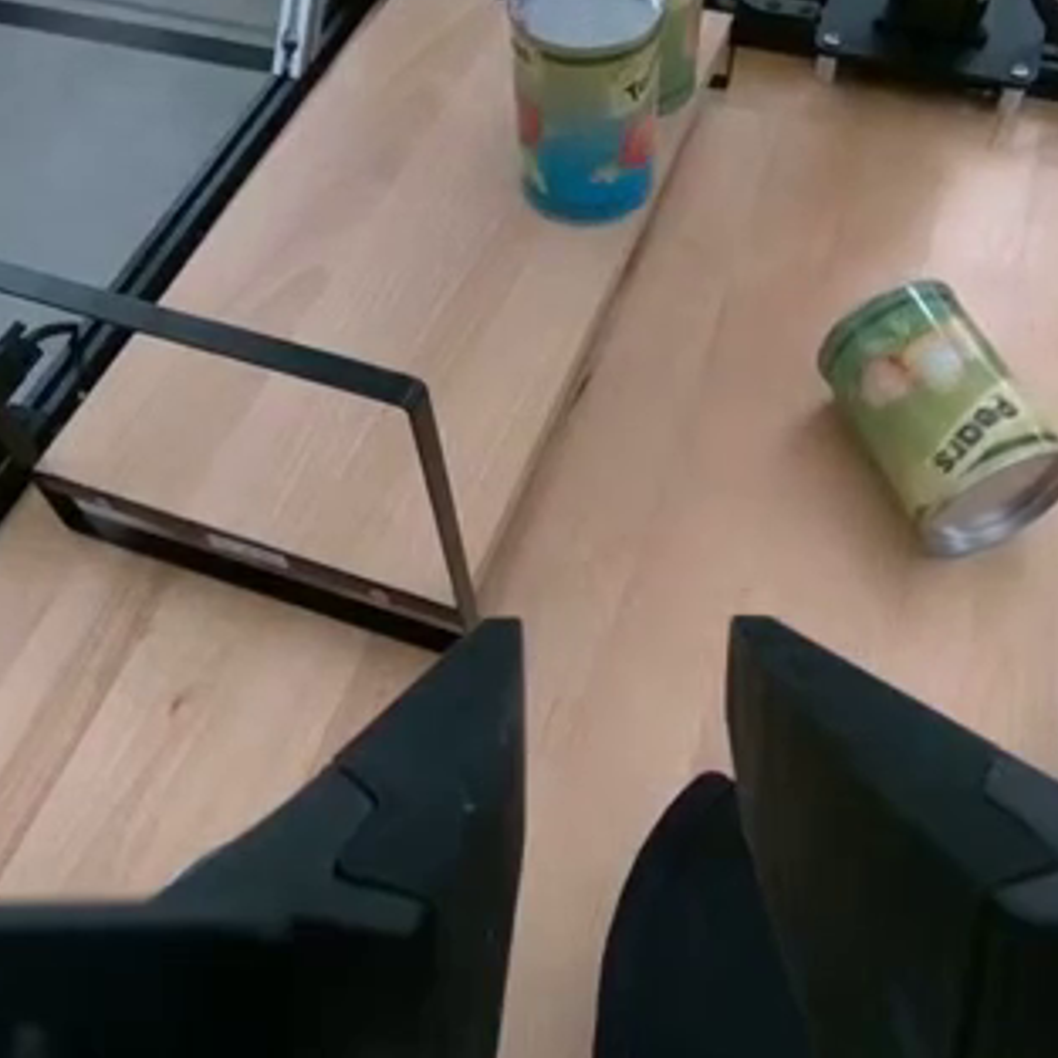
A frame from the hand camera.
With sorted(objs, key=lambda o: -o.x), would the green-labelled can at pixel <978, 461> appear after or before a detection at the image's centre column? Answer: before
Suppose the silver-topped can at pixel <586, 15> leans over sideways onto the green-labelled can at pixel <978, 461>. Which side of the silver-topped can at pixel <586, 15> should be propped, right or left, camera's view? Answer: right
